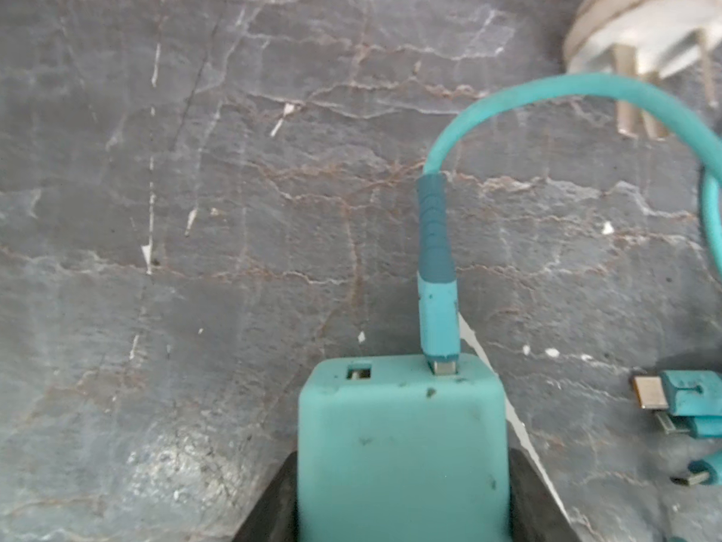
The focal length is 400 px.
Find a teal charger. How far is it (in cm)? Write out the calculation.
Pixel: (402, 432)
Edges: (297, 491), (509, 491)
Span in pixels = 509 − 297 = 212 px
Physical span ≈ 4.0 cm
Distance from the camera = focal length × physical span ÷ span in pixels = 400 × 4.0 ÷ 212 = 7.5 cm
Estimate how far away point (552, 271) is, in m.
0.107
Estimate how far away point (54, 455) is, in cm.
9.3
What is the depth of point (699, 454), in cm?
11.4
